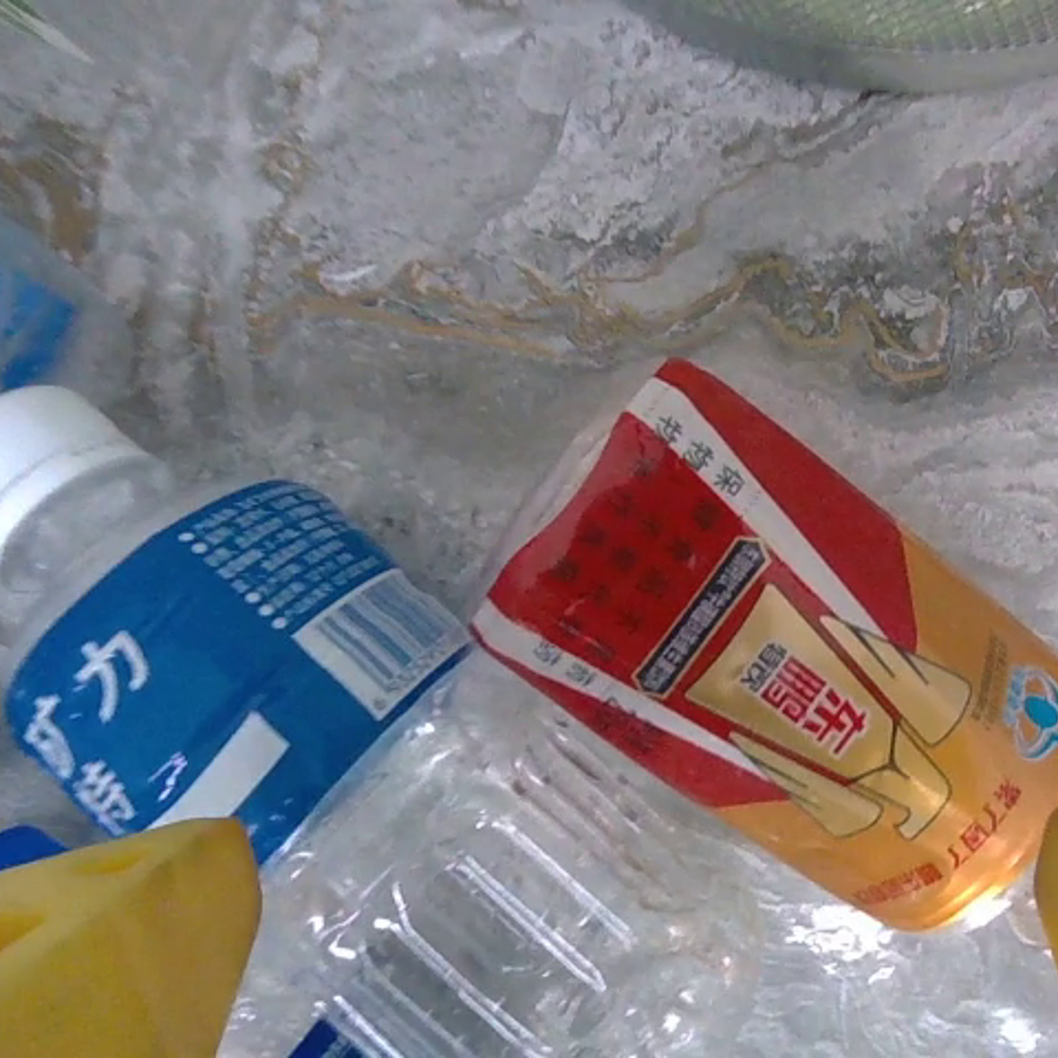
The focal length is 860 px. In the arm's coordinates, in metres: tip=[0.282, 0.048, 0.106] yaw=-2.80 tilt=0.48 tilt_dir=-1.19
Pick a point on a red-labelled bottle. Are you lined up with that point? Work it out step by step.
Red-labelled bottle: pixel (792, 706)
Spot straight below the gripper: (654, 766)
Gap right in the picture ≈ 0.020 m
Gap up in the picture ≈ 0.010 m
Picture right, in the arm's axes = (cos(yaw), sin(yaw)) = (cos(-2.80), sin(-2.80)) = (-0.942, -0.335)
Picture up, in the arm's axes = (-sin(yaw), cos(yaw)) = (0.335, -0.942)
Move = gap right × picture right + gap up × picture up = 0.020 × (-0.942, -0.335) + 0.010 × (0.335, -0.942) = (-0.015, -0.016) m
Target = tip + move = (0.282, 0.048) + (-0.015, -0.016) = (0.267, 0.032) m
Length of the move = √((-0.015)² + (-0.016)²) = 0.022 m
Lined up (within 0.02 m)? 0.022 ≥ 0.02, so no
